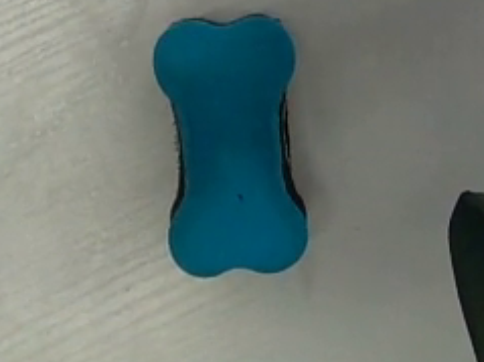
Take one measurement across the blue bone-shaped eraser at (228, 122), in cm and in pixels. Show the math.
Physical size ≈ 6.9 cm
Edge pixels: (221, 22), (239, 268)
Size in the image = sqrt((239 - 221)^2 + (268 - 22)^2) = 247 px
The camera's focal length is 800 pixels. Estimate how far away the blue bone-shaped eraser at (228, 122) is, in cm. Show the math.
Depth = focal length * physical size / size in the image = 800 * 6.9 / 247 = 22.3 cm
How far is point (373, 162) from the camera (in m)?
0.242
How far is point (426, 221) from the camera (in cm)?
24.5
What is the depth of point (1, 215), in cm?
24.7
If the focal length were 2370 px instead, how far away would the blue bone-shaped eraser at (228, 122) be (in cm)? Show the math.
Depth = focal length * physical size / size in the image = 2370 * 6.9 / 247 = 66.2 cm
